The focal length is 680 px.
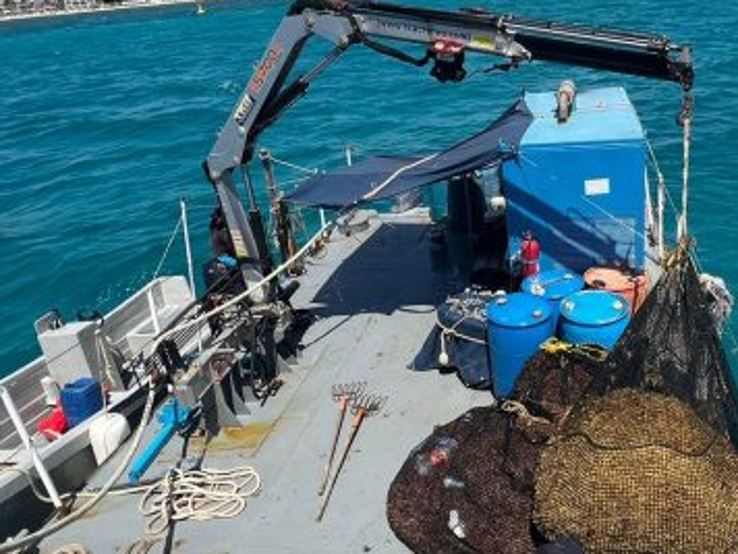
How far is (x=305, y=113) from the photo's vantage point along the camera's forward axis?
42.0m

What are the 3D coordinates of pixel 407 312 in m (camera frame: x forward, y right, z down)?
(12.20, 0.75, 0.62)

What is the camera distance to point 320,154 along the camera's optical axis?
3155 centimetres

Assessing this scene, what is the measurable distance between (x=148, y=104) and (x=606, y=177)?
45.9 metres

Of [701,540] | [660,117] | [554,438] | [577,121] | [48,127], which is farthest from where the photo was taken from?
[48,127]

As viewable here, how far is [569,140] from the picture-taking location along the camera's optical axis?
988cm

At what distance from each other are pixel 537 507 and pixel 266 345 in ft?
17.6

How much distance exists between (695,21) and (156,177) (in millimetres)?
50243

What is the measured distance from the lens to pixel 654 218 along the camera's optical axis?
47.2 ft

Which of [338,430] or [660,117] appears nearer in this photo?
[338,430]

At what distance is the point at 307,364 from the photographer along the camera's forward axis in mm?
11224

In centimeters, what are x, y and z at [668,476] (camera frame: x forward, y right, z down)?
(582, 271, 180)

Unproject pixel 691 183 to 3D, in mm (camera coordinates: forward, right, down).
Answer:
(22676, 11605, -3343)

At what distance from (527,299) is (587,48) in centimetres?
356

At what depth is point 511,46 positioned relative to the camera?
9288mm

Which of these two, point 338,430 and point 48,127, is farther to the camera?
point 48,127

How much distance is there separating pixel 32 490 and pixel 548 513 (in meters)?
6.44

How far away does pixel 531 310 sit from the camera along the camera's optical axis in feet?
28.6

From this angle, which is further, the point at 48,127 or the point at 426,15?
the point at 48,127

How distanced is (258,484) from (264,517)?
0.54 m

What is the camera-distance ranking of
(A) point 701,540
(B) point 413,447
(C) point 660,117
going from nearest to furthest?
(A) point 701,540 < (B) point 413,447 < (C) point 660,117

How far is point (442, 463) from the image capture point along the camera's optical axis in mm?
7693

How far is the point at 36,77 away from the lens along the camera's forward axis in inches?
2962
